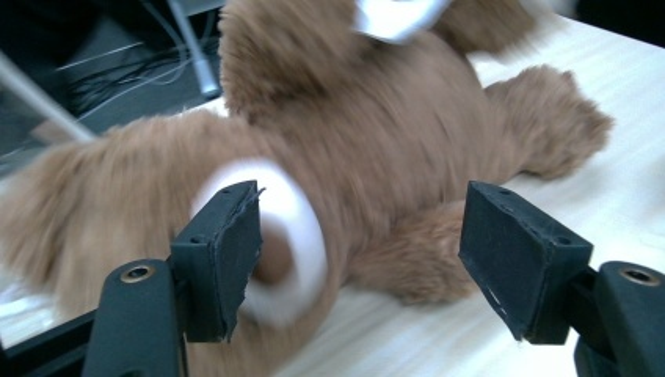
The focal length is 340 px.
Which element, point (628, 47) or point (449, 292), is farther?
point (628, 47)

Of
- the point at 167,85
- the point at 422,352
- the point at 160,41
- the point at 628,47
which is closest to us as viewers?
the point at 422,352

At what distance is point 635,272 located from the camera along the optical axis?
0.211 feet

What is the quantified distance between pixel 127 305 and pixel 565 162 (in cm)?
28.2

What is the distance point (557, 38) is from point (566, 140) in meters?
0.20

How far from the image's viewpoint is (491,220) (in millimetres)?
90

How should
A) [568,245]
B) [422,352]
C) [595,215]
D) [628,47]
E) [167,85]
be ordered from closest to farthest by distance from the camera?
1. [568,245]
2. [422,352]
3. [595,215]
4. [628,47]
5. [167,85]

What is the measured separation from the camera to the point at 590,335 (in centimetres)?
6.5

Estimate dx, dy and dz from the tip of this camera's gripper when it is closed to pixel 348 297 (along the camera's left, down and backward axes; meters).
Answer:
(0.000, 0.061, -0.095)

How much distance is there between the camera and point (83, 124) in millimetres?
1667

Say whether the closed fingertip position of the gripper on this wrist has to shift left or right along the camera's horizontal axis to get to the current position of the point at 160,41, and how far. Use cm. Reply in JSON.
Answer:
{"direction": "left", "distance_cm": 104.7}

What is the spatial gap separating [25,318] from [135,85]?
1.98 m

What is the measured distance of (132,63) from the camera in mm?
2068

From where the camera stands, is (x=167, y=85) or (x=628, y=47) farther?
(x=167, y=85)

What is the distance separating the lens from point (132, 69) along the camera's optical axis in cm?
201.1

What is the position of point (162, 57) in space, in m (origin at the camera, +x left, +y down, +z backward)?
(1.042, -0.799, -2.081)

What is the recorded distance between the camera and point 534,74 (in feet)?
0.80

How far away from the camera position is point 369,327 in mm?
194

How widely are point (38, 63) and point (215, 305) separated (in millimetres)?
2277

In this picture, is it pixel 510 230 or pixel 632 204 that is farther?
pixel 632 204

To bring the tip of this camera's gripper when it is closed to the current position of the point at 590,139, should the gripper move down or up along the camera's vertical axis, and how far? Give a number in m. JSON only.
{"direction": "up", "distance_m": 0.042}

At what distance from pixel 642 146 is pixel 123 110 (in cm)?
197.8

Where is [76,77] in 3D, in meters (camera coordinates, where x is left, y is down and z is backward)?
(1.489, -0.637, -1.964)

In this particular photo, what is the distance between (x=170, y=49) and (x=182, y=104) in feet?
2.19

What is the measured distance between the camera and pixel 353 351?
18.7 centimetres

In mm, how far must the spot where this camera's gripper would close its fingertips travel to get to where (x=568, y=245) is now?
58

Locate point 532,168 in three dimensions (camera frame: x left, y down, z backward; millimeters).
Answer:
(-149, -13, -250)
